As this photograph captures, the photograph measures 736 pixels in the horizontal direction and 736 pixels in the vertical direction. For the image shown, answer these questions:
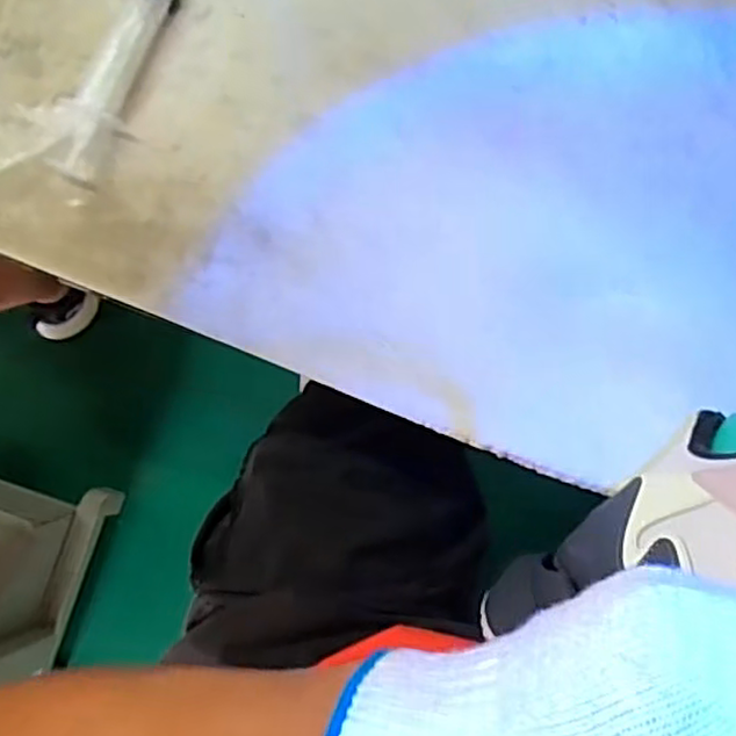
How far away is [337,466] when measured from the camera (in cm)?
51.0

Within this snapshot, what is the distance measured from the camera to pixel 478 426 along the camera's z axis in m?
0.382

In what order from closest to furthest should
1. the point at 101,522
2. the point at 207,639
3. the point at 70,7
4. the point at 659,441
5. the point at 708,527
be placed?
the point at 708,527
the point at 659,441
the point at 70,7
the point at 207,639
the point at 101,522

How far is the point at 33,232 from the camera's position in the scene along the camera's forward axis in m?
0.412

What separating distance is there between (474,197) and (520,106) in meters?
0.052

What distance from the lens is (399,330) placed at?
15.37 inches

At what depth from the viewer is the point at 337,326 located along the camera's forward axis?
394 mm

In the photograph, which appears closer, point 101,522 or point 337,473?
point 337,473

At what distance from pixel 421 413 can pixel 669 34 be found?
0.228m

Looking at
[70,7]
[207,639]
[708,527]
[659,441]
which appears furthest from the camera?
[207,639]

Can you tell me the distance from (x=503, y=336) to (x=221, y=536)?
0.875ft

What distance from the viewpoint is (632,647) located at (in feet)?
0.586

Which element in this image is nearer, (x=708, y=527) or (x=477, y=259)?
(x=708, y=527)

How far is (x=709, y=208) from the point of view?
0.381m

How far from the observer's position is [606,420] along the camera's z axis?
0.381 meters

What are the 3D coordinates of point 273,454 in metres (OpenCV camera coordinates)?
(-0.065, 0.059, 0.541)

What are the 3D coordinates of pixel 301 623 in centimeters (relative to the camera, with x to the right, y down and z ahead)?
(-4.0, 15.2, 47.4)

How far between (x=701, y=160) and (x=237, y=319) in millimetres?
244

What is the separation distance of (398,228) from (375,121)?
5.8 cm

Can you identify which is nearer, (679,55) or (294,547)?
(679,55)

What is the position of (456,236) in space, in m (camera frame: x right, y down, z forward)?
(0.045, -0.066, 0.391)

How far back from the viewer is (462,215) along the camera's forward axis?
1.287 ft

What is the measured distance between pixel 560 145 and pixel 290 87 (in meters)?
0.143
